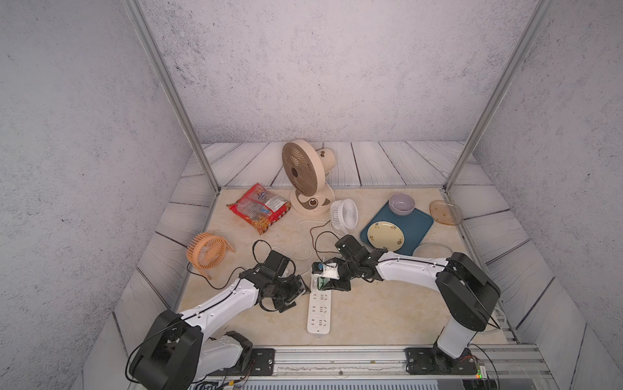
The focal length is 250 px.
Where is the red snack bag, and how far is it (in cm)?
(261, 207), 107.7 cm
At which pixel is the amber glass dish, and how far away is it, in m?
(443, 212), 1.138 m
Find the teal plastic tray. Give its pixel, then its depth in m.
(416, 225), 1.076 m
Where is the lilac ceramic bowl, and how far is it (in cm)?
(400, 204), 111.8 cm
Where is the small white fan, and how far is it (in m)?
(344, 214), 0.985 m
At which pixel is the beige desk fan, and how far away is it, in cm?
(305, 168), 93.3 cm
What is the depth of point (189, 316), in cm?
45.4
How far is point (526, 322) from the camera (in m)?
0.812
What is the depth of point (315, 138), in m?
1.068
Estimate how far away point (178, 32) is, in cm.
77.2
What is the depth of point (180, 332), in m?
0.452
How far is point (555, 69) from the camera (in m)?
0.701
